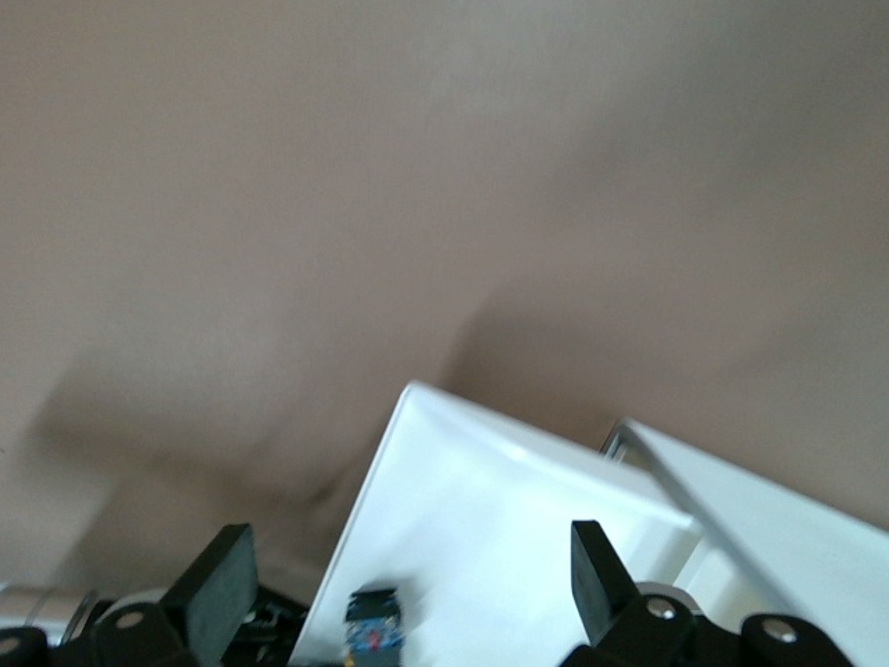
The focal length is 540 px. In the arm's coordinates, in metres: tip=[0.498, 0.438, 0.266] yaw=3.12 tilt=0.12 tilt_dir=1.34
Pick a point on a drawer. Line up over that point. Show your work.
Drawer: at (488, 514)
Spot straight below the gripper: (439, 332)
Error right in the picture: about 0.034 m
Error up in the picture: about -0.115 m
Picture right, in the arm's axes = (cos(yaw), sin(yaw)) = (cos(3.12), sin(3.12)) = (-1.000, 0.022)
Picture up, in the arm's axes = (-sin(yaw), cos(yaw)) = (-0.022, -1.000)
Move = error right * picture right + error up * picture up = 0.034 * (-1.000, 0.022) + (-0.115) * (-0.022, -1.000) = (-0.031, 0.116) m
New position = tip + move = (0.498, 0.438) + (-0.031, 0.116) = (0.467, 0.554) m
Length of the move = sqrt((-0.031)^2 + 0.116^2) = 0.120 m
Lined up before the move (within 0.02 m)? 0.120 >= 0.02, so no
